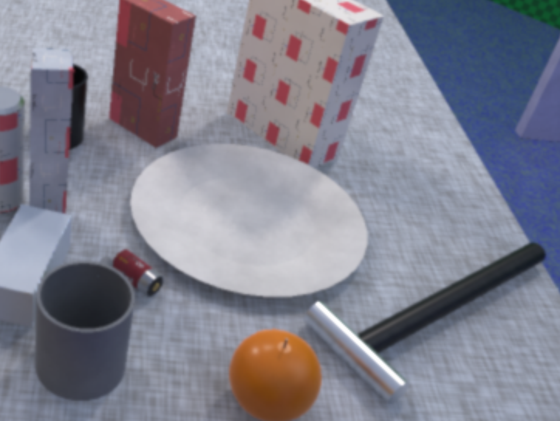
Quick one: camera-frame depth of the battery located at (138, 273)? 28.3in
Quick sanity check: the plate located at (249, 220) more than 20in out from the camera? Yes
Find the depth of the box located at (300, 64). 35.9in
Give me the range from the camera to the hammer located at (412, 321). 29.7in
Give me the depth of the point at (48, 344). 22.9in
